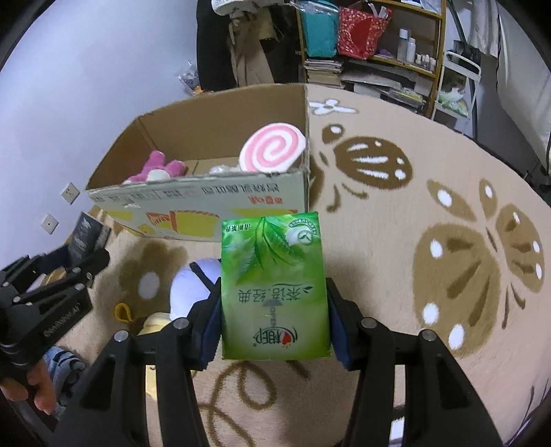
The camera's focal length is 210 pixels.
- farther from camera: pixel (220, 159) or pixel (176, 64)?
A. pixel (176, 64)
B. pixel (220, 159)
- A.
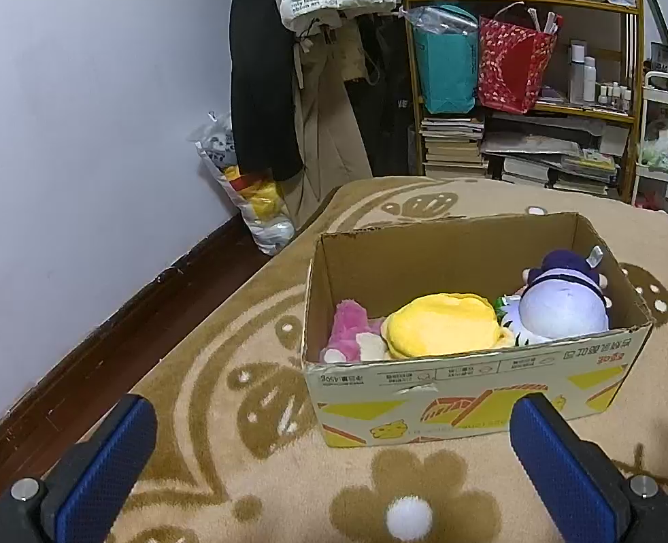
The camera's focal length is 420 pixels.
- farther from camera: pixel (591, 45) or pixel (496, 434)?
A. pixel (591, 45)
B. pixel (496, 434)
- A.
